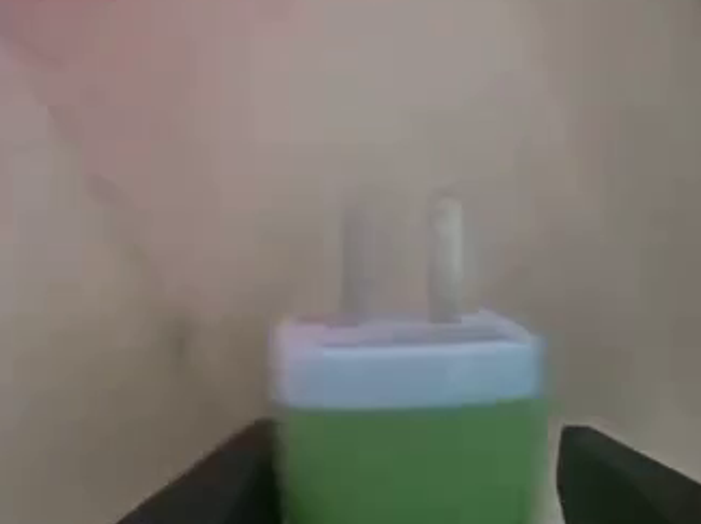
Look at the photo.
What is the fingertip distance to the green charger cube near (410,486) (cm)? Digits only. 2.2
